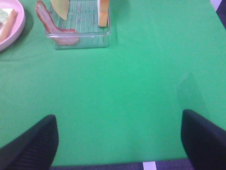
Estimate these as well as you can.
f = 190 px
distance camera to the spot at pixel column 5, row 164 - 7cm.
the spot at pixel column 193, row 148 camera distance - 11cm.
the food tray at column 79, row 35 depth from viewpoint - 39cm.
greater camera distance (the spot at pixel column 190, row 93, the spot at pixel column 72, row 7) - The spot at pixel column 72, row 7.
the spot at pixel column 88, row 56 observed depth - 42cm.
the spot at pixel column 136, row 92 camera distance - 37cm.
